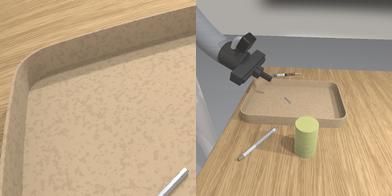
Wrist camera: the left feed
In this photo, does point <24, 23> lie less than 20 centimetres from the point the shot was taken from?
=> No
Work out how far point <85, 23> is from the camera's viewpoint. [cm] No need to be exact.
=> 35
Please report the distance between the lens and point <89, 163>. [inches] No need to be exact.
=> 8
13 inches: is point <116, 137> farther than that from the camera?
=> No
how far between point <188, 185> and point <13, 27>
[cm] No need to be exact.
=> 31
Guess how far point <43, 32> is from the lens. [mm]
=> 363
